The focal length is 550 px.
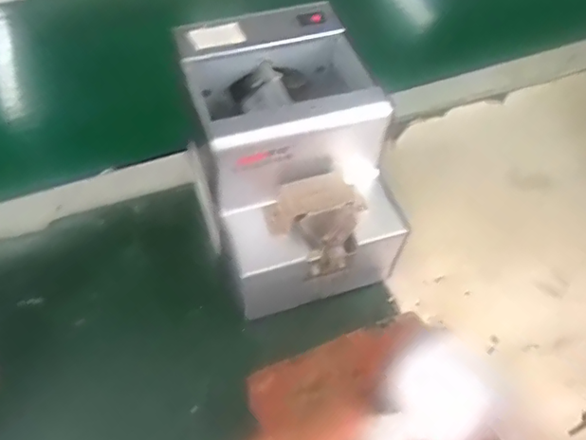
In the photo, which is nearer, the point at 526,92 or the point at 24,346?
the point at 24,346

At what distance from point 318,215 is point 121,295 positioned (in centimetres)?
16.6

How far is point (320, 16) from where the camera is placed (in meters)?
0.40

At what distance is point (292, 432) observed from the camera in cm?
29.1

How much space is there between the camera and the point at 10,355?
0.40m

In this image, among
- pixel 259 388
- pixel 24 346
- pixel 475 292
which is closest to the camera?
pixel 259 388

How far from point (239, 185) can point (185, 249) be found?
3.88 inches

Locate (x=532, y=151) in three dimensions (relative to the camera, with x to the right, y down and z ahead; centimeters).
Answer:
(22.6, -6.5, 52.3)

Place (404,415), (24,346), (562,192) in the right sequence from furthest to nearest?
(562,192)
(24,346)
(404,415)

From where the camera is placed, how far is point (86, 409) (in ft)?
1.29

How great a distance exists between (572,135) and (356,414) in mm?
389

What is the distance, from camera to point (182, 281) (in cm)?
43.0

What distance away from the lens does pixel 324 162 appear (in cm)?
38.6

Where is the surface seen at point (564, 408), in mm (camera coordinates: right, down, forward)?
(192, 133, 397)

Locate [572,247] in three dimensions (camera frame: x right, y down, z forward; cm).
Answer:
(24.0, 2.3, 48.0)

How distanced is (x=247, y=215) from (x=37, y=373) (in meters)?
0.19

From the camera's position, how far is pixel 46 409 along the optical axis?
1.279 ft

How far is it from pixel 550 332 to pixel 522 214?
4.46 inches

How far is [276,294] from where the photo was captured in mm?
415

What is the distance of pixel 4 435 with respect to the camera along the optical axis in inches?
14.89

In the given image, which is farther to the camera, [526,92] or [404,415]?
[526,92]

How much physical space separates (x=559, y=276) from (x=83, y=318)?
14.99 inches

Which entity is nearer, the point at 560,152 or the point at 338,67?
the point at 338,67
